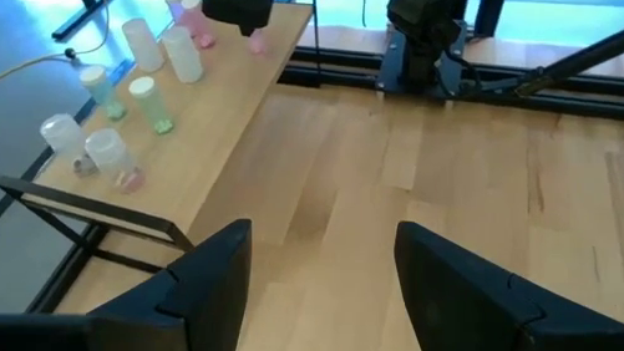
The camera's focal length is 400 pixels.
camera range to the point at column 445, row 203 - 52.9 cm
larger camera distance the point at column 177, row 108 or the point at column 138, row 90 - the point at column 177, row 108
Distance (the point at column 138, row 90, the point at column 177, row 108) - 7.3 cm
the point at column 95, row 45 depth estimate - 248.3 cm
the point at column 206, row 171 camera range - 40.3 cm
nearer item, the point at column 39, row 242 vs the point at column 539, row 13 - the point at column 39, row 242
